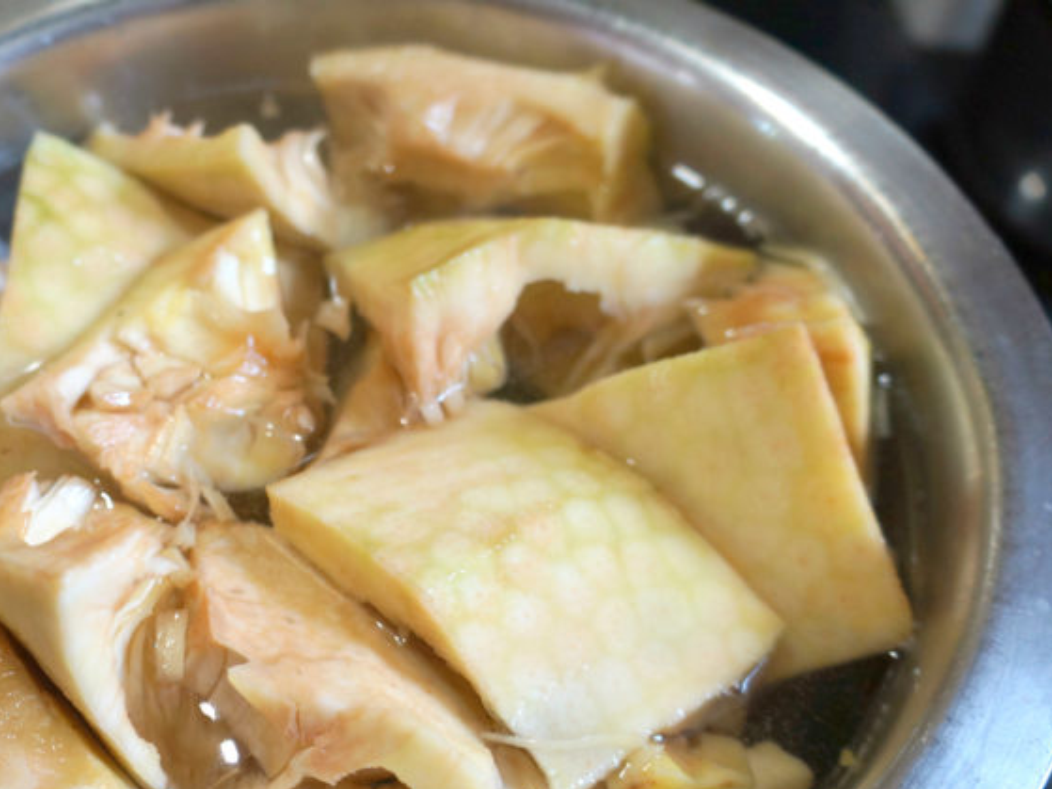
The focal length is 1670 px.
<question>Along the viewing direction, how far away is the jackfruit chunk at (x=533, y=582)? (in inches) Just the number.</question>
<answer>10.3</answer>
